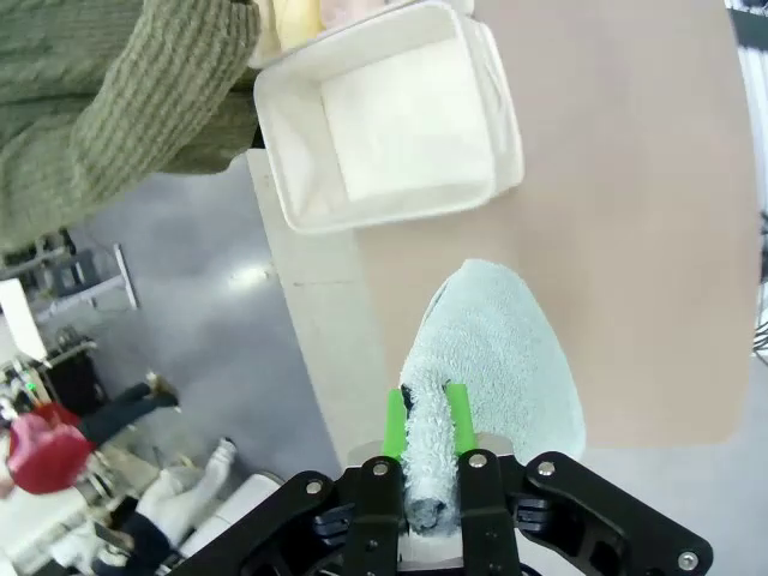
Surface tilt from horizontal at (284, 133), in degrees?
79°
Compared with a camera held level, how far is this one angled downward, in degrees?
54°
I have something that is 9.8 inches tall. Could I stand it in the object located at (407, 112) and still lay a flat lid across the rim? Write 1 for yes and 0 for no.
0
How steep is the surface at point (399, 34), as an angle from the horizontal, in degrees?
86°
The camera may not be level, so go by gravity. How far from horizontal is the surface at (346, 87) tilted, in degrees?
2°
